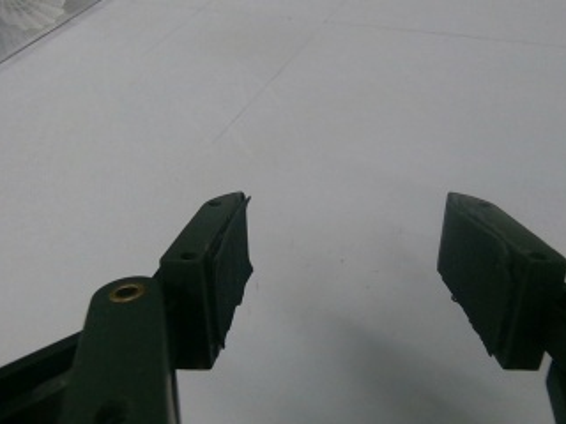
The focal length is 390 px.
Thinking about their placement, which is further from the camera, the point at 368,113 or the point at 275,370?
the point at 368,113

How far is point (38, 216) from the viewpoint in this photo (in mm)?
209

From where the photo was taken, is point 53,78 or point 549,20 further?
point 53,78

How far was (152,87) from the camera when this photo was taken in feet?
0.874

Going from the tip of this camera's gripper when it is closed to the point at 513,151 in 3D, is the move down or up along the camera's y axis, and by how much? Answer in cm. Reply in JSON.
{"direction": "up", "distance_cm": 3.4}

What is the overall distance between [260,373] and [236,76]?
0.618ft

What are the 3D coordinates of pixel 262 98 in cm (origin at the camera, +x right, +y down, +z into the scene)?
(-1.2, -6.8, 23.2)

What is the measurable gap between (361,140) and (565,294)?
0.447 ft

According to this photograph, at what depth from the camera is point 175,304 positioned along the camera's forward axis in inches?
2.87

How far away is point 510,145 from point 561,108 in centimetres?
3.8

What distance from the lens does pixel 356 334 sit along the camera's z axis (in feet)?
0.436

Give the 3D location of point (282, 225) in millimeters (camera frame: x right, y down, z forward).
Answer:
(0, 6, 170)

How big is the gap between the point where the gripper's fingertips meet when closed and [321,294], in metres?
0.042

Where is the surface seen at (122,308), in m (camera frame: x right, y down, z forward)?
(-0.027, 0.016, 0.067)

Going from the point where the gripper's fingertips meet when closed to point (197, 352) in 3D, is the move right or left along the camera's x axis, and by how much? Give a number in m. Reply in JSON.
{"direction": "left", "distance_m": 0.034}

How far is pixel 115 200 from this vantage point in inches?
8.05

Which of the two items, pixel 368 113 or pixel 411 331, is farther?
pixel 368 113

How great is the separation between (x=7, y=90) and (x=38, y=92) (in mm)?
30

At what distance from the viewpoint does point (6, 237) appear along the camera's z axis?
0.670ft

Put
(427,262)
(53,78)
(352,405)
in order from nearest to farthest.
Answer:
(352,405), (427,262), (53,78)

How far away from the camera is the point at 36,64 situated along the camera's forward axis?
32.7 cm

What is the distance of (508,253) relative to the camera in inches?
2.76

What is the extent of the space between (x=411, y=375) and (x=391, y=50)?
0.638 feet

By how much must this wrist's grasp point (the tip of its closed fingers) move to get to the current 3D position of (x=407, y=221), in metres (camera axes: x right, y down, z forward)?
(0.034, -0.002, 0.045)

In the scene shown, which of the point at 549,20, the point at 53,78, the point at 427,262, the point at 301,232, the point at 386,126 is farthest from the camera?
the point at 53,78

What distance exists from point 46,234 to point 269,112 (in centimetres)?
13.1

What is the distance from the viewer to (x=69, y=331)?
0.161 m
